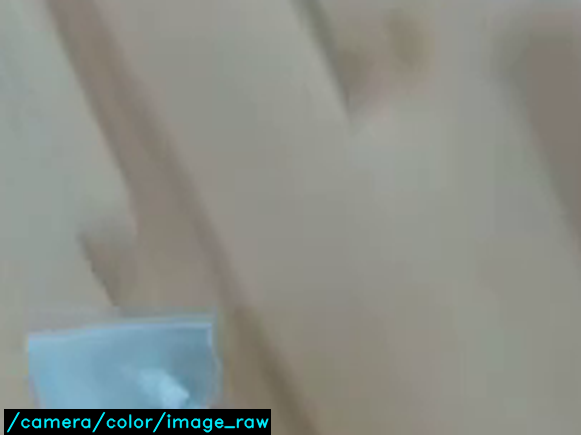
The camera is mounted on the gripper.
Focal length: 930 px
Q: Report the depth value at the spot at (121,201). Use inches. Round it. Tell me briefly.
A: It's roughly 7 inches from the lens.
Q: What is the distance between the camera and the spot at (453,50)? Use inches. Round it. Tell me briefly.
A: About 7 inches from the camera.
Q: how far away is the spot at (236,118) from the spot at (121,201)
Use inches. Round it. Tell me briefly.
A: ~1 inch
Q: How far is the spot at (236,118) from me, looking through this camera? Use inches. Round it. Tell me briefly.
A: Around 7 inches.
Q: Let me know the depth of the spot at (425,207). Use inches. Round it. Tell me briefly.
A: Looks like 7 inches.
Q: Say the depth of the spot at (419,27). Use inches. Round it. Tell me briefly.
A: Approximately 7 inches.
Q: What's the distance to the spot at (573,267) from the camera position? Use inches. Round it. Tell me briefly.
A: Estimated at 7 inches.
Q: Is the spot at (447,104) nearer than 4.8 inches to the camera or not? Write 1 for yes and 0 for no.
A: 0
